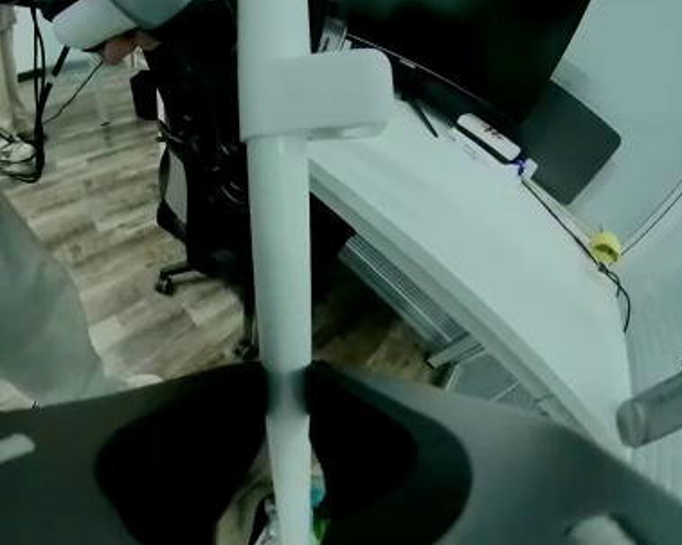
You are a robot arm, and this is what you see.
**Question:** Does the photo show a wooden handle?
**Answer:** no

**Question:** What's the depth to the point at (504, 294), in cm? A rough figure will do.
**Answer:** 33 centimeters from the camera.

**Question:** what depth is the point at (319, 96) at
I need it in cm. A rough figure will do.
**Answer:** Around 7 centimeters.

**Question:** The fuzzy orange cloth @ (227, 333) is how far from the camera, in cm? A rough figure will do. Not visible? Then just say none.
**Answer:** none

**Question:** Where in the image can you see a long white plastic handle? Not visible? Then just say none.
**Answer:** (274, 128)

